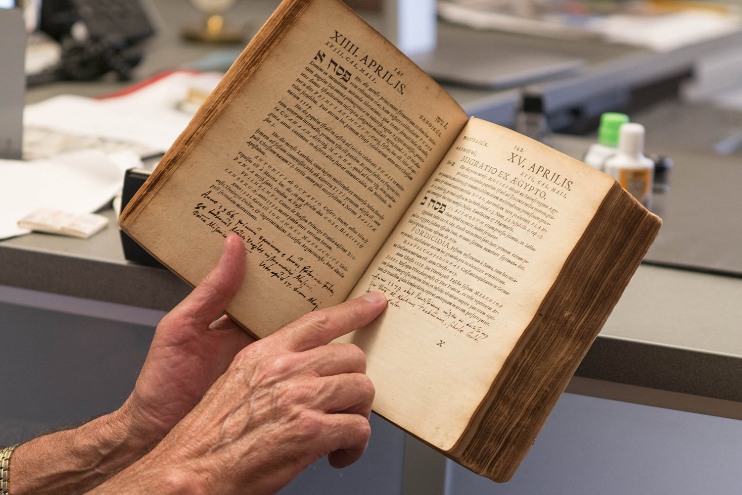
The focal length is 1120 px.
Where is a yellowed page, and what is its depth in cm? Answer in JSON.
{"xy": [471, 274], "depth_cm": 64.7}
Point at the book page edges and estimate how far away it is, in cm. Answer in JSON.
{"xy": [556, 338], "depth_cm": 64.8}
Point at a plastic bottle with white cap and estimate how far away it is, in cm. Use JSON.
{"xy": [632, 163], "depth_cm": 84.8}
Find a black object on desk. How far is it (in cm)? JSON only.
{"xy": [125, 240], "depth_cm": 75.6}
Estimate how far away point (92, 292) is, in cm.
78.8
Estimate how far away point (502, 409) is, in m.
0.65
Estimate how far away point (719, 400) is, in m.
0.70
